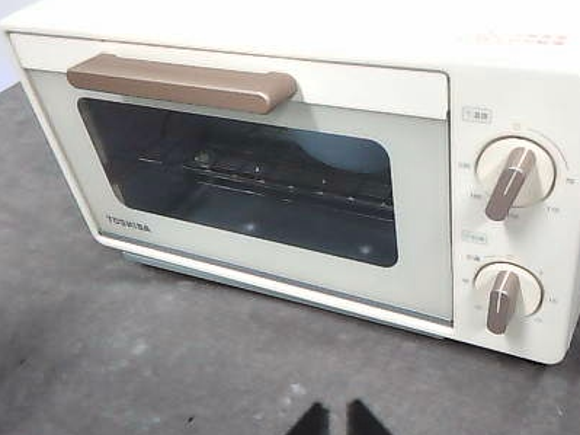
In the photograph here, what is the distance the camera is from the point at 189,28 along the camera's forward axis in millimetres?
361

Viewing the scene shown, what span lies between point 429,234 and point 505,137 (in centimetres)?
7.7

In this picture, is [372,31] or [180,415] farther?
[180,415]

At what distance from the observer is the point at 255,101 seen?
319 millimetres

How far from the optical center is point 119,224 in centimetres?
49.4

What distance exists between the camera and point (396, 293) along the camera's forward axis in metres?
0.394

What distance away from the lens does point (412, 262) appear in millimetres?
369

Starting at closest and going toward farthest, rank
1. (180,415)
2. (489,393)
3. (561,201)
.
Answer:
(561,201) → (489,393) → (180,415)

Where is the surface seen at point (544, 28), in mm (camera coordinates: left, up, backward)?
(-113, 84, -292)

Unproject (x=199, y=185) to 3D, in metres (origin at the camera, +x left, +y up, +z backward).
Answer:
(0.057, 0.020, -0.427)

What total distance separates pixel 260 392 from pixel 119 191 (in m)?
0.172

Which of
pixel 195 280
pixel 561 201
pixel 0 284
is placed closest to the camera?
pixel 561 201

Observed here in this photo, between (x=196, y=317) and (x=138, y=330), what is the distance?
4.2 centimetres

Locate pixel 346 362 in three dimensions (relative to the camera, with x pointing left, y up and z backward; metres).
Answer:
(-0.037, -0.095, -0.421)

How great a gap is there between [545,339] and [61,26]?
324mm

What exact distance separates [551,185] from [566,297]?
0.230ft

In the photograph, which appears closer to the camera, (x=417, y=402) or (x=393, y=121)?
(x=393, y=121)

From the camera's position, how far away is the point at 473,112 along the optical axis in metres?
0.292

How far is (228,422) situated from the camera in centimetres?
39.9

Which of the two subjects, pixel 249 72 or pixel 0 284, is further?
pixel 0 284

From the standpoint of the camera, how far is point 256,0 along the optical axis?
0.382 metres

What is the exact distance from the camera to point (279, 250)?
0.428m

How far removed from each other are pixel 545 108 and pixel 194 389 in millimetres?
278
